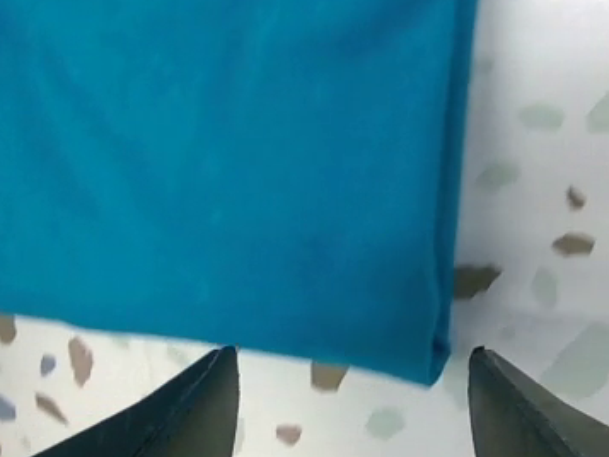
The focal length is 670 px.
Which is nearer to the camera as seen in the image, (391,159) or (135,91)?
(391,159)

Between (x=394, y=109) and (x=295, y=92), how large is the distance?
0.03m

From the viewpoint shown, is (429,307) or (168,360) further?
(168,360)

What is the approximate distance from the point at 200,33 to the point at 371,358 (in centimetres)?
10.2

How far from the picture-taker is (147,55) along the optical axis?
20.2 centimetres

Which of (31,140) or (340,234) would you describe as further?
(31,140)

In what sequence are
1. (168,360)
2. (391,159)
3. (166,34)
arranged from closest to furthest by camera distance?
(391,159)
(166,34)
(168,360)

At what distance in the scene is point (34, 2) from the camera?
21.9cm

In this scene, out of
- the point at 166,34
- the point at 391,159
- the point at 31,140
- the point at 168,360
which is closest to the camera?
the point at 391,159

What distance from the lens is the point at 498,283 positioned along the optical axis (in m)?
0.19

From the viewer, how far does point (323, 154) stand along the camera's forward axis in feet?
0.59

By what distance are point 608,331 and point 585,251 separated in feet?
0.08

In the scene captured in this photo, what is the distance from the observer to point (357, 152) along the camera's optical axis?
0.18 m

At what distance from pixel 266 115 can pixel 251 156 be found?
12mm

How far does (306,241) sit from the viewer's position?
7.35 inches

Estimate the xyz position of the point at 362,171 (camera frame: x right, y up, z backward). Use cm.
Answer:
(1.5, 1.5, -17.5)

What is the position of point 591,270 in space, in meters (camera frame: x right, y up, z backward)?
(0.077, -0.011, -0.174)

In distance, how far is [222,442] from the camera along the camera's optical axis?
12.9 cm

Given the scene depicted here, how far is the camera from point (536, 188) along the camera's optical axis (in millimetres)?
176

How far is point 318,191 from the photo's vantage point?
0.18 meters

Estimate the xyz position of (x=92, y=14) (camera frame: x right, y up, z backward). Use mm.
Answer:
(-62, 63, -209)

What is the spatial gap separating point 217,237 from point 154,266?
25 millimetres
